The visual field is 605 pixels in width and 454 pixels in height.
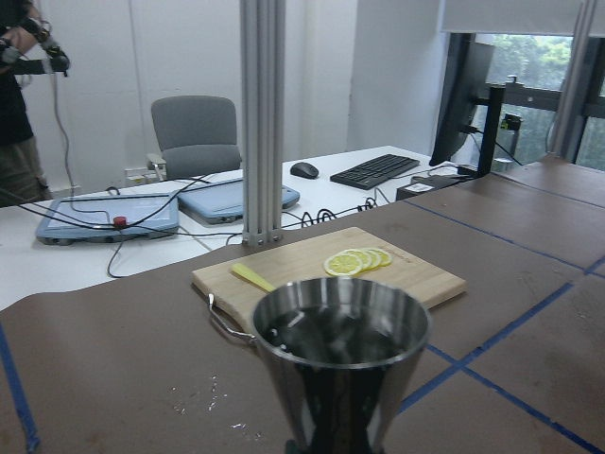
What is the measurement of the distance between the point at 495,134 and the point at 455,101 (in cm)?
27.9

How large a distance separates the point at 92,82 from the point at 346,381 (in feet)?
8.12

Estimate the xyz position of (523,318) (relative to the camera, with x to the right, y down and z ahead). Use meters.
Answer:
(0.301, 0.121, 0.600)

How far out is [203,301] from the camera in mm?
589

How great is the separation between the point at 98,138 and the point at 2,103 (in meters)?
1.18

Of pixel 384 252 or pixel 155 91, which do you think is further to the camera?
pixel 155 91

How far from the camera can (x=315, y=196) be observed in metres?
1.31

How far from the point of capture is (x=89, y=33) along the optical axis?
2.16 meters

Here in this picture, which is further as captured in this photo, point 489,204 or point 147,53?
point 147,53

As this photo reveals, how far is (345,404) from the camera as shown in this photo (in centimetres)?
19.2

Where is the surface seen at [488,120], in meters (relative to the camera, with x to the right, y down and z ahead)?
(0.550, -0.324, 1.305)

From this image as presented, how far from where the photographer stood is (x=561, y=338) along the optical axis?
0.56m

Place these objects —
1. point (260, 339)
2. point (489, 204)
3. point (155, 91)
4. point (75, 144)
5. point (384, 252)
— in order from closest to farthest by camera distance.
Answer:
point (260, 339), point (384, 252), point (489, 204), point (75, 144), point (155, 91)

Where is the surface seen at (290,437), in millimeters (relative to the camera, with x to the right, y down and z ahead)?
(-11, 189, 400)

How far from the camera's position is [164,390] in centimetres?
44.3

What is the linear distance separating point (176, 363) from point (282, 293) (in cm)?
28.9

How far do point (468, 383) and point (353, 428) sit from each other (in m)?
0.33

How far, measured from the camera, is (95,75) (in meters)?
2.24

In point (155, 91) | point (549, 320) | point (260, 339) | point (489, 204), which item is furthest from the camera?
point (155, 91)

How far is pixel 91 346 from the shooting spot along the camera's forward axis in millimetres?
496

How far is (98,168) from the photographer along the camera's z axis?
242.3 cm

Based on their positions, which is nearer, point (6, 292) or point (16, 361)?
point (16, 361)

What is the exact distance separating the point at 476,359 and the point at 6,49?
1.19 meters
